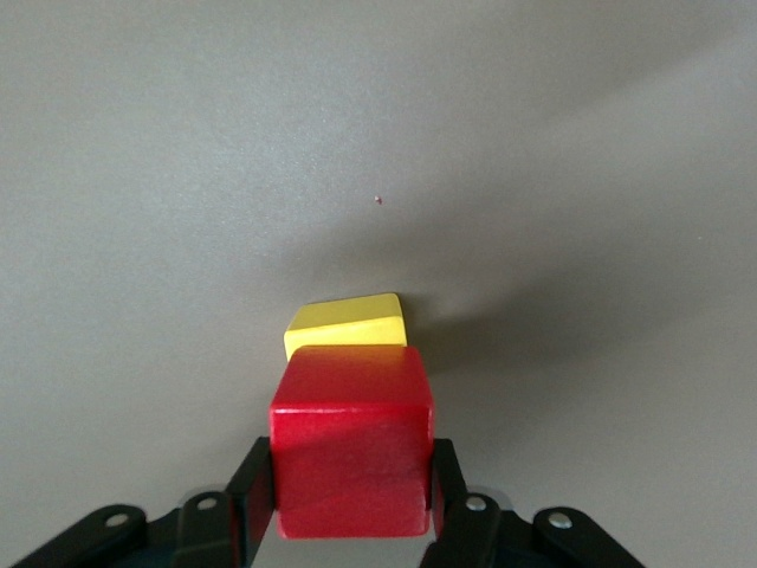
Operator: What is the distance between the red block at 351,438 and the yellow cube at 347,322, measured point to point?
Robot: I get 6.0 cm.
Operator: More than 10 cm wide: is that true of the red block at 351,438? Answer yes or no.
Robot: No.
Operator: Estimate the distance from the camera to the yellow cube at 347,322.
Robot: Maybe 19.3 cm.
